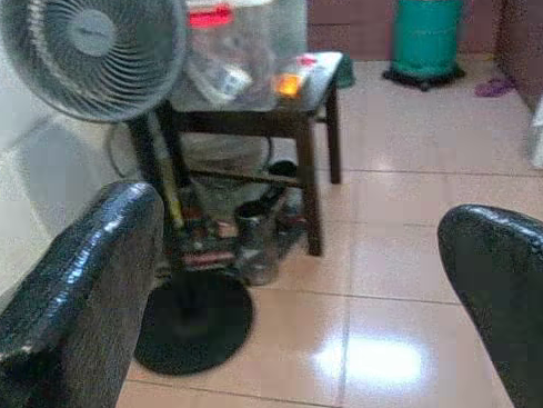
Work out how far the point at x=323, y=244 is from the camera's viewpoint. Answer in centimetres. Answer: Maybe 129.3 centimetres.
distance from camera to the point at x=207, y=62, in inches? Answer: Roughly 37.2 inches.
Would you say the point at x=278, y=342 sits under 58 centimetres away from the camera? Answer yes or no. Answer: no
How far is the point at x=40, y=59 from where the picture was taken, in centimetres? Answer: Estimated at 63.3 centimetres.
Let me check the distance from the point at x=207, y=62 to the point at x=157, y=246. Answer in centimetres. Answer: Somewhere around 90.2 centimetres.
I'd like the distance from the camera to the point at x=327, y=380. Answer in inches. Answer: Around 37.6 inches.
